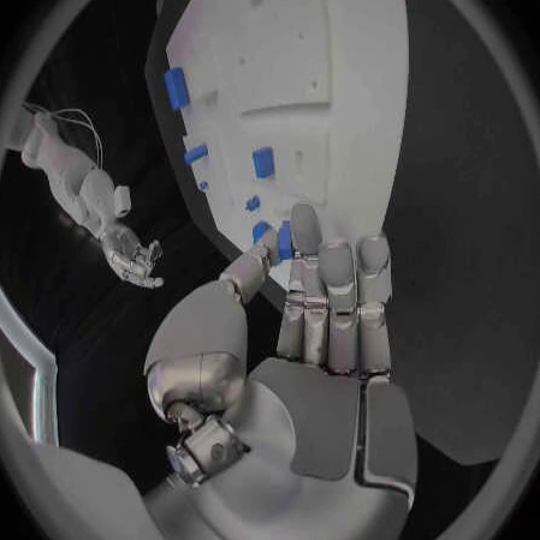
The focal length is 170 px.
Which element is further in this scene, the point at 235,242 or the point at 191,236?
the point at 191,236

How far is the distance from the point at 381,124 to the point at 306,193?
0.262 ft

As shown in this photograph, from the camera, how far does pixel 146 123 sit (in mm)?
477

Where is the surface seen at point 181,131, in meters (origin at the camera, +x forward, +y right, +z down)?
(0.306, -0.218, -0.268)

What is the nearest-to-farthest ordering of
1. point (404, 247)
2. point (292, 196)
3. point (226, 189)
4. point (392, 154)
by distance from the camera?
point (392, 154) < point (404, 247) < point (292, 196) < point (226, 189)

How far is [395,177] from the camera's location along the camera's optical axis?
8.1cm

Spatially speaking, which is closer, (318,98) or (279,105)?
(318,98)

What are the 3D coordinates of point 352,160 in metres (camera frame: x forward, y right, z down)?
(0.096, 0.059, -0.062)

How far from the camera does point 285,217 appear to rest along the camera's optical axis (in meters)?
0.180

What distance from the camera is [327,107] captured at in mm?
87

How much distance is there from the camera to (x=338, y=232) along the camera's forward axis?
0.139 meters

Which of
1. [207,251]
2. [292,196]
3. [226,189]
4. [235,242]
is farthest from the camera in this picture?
[207,251]

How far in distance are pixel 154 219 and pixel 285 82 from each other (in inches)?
40.37

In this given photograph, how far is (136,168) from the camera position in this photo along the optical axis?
569mm

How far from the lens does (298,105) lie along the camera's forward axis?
10.1 centimetres

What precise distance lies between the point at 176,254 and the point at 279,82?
1.067 metres

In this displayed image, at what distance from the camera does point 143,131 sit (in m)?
0.491

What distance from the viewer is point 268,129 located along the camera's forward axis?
13.1cm

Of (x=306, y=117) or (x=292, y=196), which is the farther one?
(x=292, y=196)

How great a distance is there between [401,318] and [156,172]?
1.002m

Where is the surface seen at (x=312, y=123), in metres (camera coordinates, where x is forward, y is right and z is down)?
(0.102, 0.032, -0.089)

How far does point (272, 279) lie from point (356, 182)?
22.7cm

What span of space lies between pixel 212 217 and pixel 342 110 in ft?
1.301
